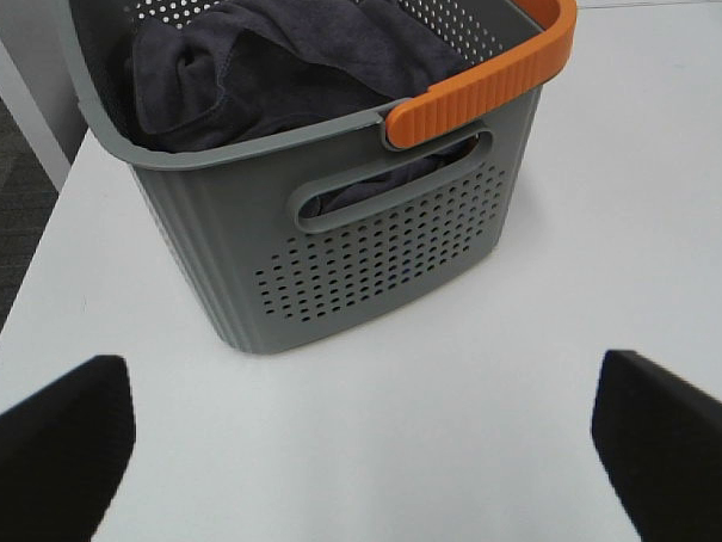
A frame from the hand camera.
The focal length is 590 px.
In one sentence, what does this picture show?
A grey plastic basket with an orange handle, holding dark fabric, sits on a white surface.
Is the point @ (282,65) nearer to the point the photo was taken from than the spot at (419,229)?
No
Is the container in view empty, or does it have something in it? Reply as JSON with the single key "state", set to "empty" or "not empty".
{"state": "not empty"}
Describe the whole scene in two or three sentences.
A grey plastic basket with small holes in its sides and an orange handle stands on a plain white surface, with dark cloth inside it. Two dark shapes, probably the gripper's fingers, reach in from the lower left and lower right edges. The rest of the surface in front of the basket is bare.
